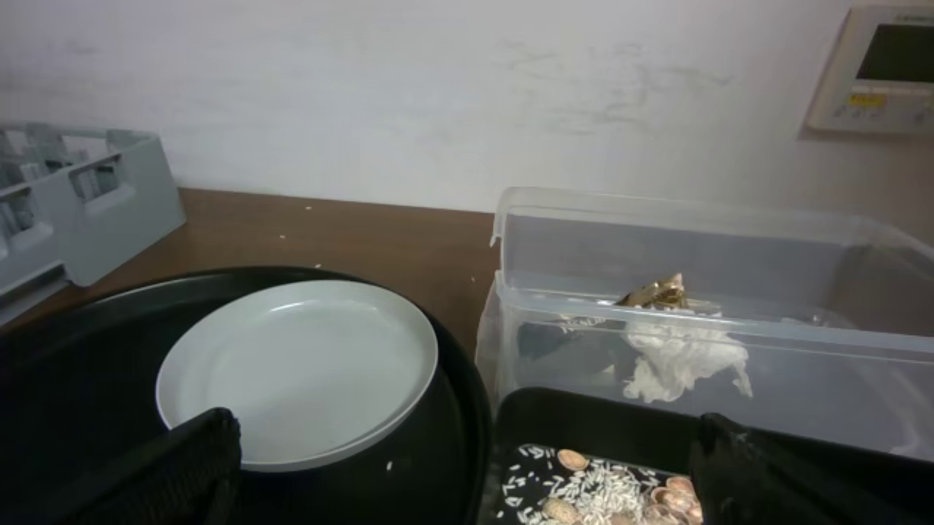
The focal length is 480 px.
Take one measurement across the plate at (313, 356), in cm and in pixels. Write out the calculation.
True span ~ 17.6 cm
Opposite edges: (160, 411), (436, 342)
Span in pixels = sqrt((436 - 160)**2 + (411 - 342)**2) = 284 px
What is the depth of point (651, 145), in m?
0.556
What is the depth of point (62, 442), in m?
0.283
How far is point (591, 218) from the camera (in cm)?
42.4
